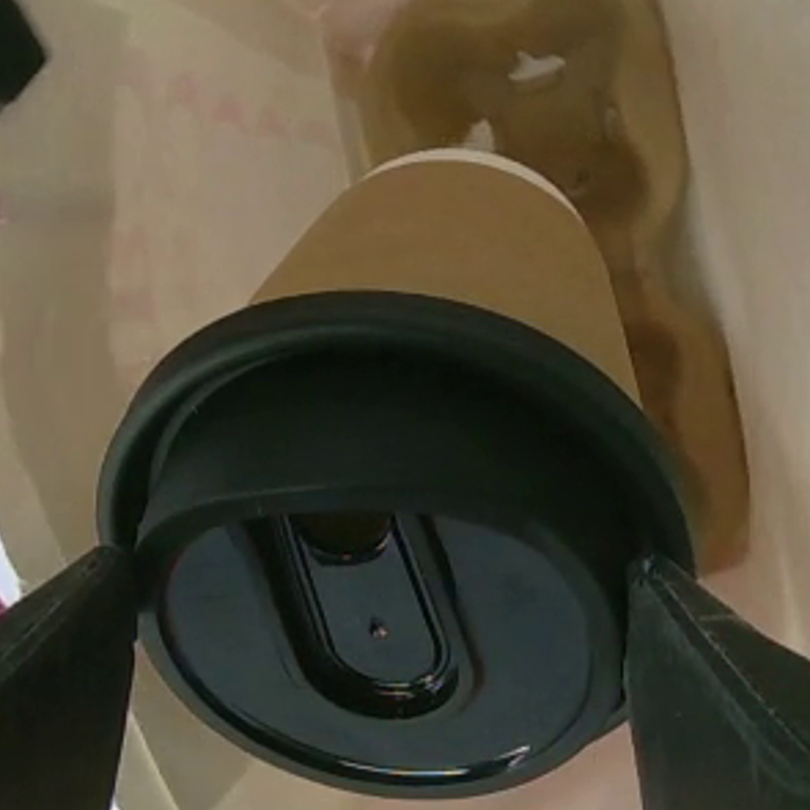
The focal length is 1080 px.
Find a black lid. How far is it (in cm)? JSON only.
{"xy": [388, 501], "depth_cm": 12.8}
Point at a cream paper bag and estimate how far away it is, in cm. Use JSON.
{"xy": [144, 226], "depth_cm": 23.0}
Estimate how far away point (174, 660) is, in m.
0.154
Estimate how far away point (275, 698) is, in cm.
15.9
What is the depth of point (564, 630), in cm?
14.1
